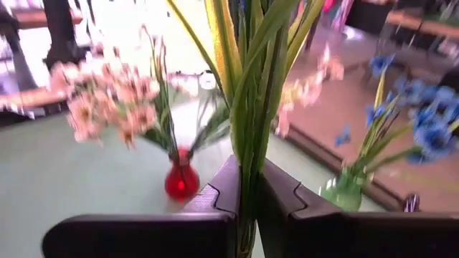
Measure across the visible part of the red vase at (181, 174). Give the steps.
Real size ≈ 5.8 cm
Edge pixels: (170, 171), (199, 180)
Size in the image = √((199 - 170)² + (180 - 171)²) = 30 px
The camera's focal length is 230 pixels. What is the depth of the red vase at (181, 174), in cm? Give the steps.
Distance from the camera = focal length · real size / size in the image = 230 · 5.8 / 30 = 44.5 cm
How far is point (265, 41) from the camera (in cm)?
8.6
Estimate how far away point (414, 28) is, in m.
2.458
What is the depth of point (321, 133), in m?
2.106
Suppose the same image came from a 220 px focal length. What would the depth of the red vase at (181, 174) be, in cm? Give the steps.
Distance from the camera = focal length · real size / size in the image = 220 · 5.8 / 30 = 42.5 cm
